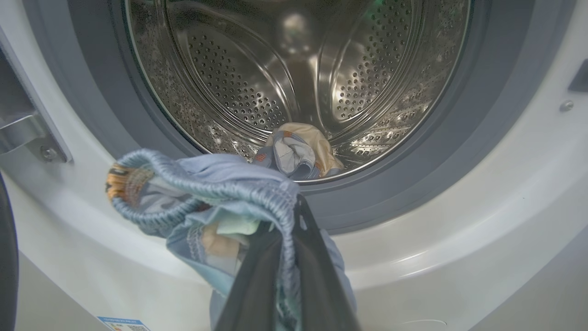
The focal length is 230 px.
What's the as-the-crow-flies distance from the clothes at (298, 153) to the steel drum at (257, 73)?
[A] 19.9 centimeters
[B] 12.2 centimeters
A
Say the depth of pixel (423, 19).
[A] 24.6 centimeters
[B] 15.2 centimeters
[C] 40.0 centimeters
C
Who is nearer to the camera, the steel drum at (257, 73) or pixel (478, 138)?
[A] the steel drum at (257, 73)
[B] pixel (478, 138)
B
If I drew a straight line from pixel (488, 151) to the grey rubber gasket at (483, 124), how long would it be?
[A] 9.6 centimeters
[B] 3.1 centimeters
[C] 4.5 centimeters
[D] 6.6 centimeters
B
Guess how far the grey rubber gasket at (483, 124) is from the lens.
[A] 81.4 centimeters
[B] 48.6 centimeters
[C] 17.4 centimeters
[D] 29.1 centimeters
C
Taking 40 centimeters as the threshold, is pixel (387, 231) beyond it from the camera?
[A] Yes
[B] No
B
Is the clothes at (298, 153) more in the foreground than pixel (398, 237)?
[A] Yes
[B] No
B
